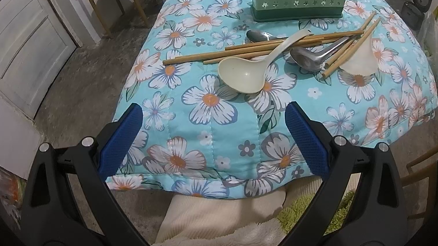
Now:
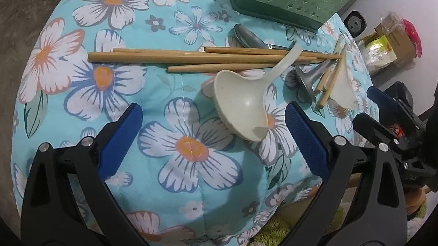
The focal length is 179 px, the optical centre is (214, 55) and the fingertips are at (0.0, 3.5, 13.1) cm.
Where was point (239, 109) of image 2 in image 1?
[238, 76]
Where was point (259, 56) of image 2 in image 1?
[261, 46]
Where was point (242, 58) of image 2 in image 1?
[249, 49]
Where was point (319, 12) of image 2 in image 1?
out of view
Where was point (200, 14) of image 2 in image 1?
[227, 30]
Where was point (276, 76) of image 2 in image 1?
[274, 57]
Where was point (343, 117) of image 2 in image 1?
[361, 85]
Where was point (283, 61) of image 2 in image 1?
[280, 46]
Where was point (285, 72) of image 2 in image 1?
[284, 53]
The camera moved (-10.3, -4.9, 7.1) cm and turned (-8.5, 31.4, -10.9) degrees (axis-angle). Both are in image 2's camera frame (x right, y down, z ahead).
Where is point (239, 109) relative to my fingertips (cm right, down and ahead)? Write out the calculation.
In image 1: (238, 76)
Lens distortion: small
With the camera's turn undone = (238, 76) rotated by (8.5, -31.4, 10.9) degrees = (134, 44)
Shift in x = 134 - 239 = -105 px
Pixels from centre = 134 - 214 = -80 px
Depth = (focal length * move right - pixels from centre * move ahead) / shift = (179 * (-10.3) - (-80) * 7.1) / (-105) = (-1843.7 - (-568)) / (-105) = -1275.7 / (-105) = 12.1 cm
Right of the camera: about 1.8 cm
Down from the camera: about 3.8 cm
Offset = (right, down, depth) - fingertips = (1.8, 3.8, 12.1) - (0.0, 3.5, 13.1) = (1.8, 0.3, -1.0) cm
Between the fingers? yes
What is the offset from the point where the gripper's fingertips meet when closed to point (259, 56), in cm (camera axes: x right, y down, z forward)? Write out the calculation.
In image 1: (261, 46)
Lens distortion: small
With the camera's turn undone = (261, 46) rotated by (8.5, -31.4, 10.9) degrees = (164, 18)
Shift in x = 164 - 259 = -95 px
Pixels from centre = 164 - 214 = -50 px
Depth = (focal length * move right - pixels from centre * move ahead) / shift = (179 * (-10.3) - (-50) * 7.1) / (-95) = (-1843.7 - (-355)) / (-95) = -1488.7 / (-95) = 15.7 cm
Right of the camera: about 4.1 cm
Down from the camera: about 0.1 cm
Offset = (right, down, depth) - fingertips = (4.1, 0.1, 15.7) - (0.0, 3.5, 13.1) = (4.1, -3.4, 2.6) cm
Between the fingers? no
